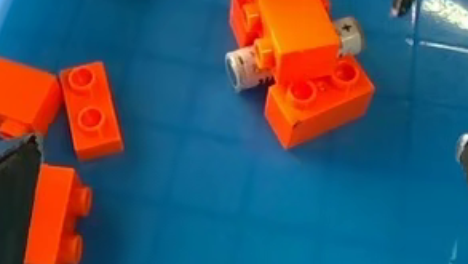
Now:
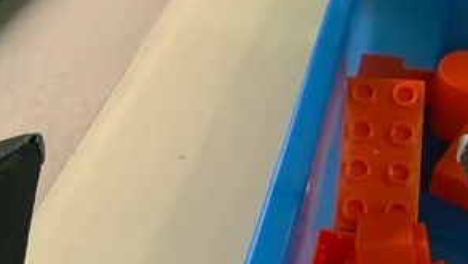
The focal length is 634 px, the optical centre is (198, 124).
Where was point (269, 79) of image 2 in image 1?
out of view
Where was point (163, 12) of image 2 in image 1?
out of view
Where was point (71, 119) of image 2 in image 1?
out of view
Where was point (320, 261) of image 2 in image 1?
out of view
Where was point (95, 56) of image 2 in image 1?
out of view
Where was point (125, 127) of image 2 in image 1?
out of view
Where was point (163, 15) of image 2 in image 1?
out of view
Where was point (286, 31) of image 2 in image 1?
out of view
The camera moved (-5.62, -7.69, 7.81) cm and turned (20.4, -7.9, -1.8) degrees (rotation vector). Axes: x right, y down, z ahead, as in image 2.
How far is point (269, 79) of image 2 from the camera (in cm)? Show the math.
In image 1: out of view, so can't triangulate
Depth by eye ≈ 32.4 cm
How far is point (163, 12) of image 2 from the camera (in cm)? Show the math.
In image 1: out of view, so can't triangulate
Depth by eye ≈ 37.7 cm
